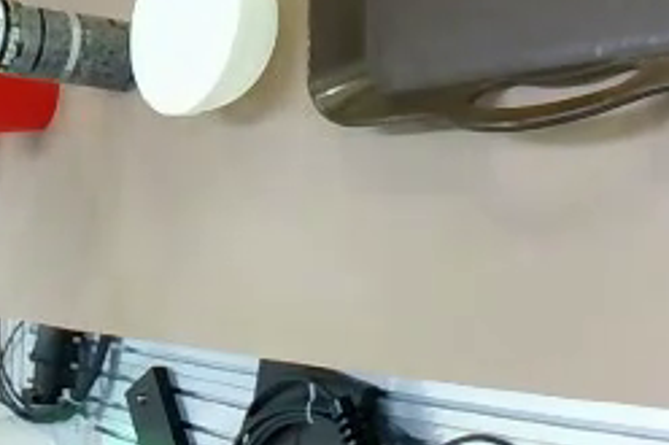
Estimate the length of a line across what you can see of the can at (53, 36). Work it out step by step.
True size ≈ 4.4 cm
Edge pixels: (48, 75), (58, 11)
Size in the image = √((58 − 48)² + (75 − 11)²) = 65 px
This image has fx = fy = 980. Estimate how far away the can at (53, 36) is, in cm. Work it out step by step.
Depth = focal length × true size / size in the image = 980 × 4.4 / 65 = 66.3 cm
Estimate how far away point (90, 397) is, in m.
1.020
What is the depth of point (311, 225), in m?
0.543
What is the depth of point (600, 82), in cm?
39.4
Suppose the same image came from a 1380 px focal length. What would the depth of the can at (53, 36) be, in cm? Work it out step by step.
Depth = focal length × true size / size in the image = 1380 × 4.4 / 65 = 93.4 cm
